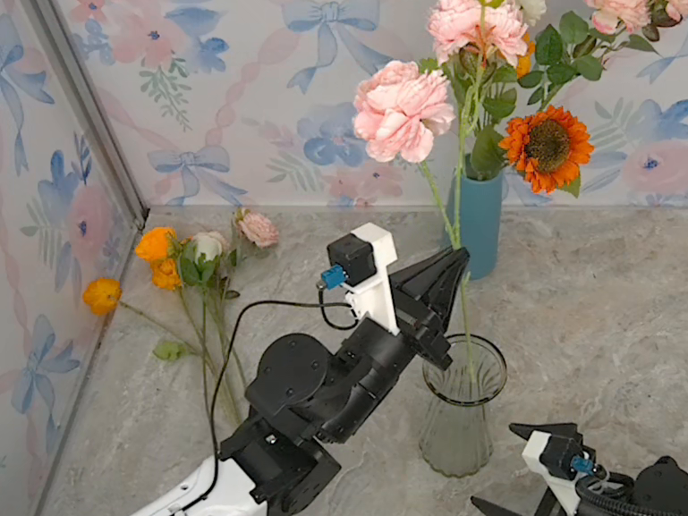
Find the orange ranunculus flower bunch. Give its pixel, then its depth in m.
(156, 246), 1.116 m
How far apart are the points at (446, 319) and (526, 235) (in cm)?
62.5
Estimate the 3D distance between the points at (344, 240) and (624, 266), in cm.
75.1
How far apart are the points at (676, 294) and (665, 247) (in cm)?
10.5
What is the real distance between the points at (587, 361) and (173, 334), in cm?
65.1
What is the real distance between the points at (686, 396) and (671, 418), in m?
0.045
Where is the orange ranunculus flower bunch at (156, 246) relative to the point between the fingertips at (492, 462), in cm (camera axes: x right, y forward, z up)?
-52.1, 37.2, 26.0
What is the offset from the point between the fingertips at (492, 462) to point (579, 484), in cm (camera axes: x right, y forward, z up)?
8.1, -6.4, -0.4
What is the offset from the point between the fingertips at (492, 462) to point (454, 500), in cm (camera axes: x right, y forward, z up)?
-3.5, 15.3, -9.2
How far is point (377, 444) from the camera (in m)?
0.945
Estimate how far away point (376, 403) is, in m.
0.577
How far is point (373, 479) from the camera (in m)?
0.917
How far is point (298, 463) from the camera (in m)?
0.550
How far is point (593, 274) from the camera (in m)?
1.142
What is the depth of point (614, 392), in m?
1.004
